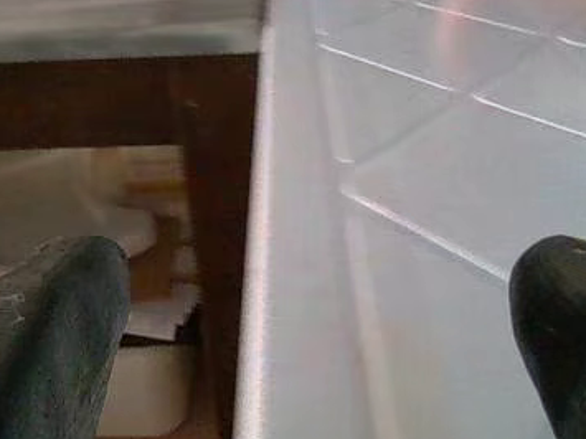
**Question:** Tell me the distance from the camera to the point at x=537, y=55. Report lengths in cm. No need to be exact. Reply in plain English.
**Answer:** From the look of it, the point at x=537, y=55 is 36 centimeters from the camera.

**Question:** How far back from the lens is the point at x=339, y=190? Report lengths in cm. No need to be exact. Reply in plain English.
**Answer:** The scene depth at the point at x=339, y=190 is 25 centimeters.

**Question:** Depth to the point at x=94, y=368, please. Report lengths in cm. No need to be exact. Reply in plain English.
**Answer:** The distance between the lens and the point at x=94, y=368 is 9 centimeters.

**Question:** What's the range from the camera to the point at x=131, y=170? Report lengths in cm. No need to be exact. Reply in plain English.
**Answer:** From the viewpoint of this photo, the point at x=131, y=170 is 105 centimeters away.

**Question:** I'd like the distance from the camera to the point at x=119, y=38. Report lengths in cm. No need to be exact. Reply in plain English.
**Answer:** In camera coordinates, the point at x=119, y=38 has a depth of 41 centimeters.

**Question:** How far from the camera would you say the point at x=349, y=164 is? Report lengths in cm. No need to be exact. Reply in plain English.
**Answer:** Seen from the camera, the point at x=349, y=164 lies at a depth of 26 centimeters.

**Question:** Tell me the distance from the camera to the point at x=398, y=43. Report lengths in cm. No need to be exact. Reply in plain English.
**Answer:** Seen from the camera, the point at x=398, y=43 lies at a depth of 38 centimeters.

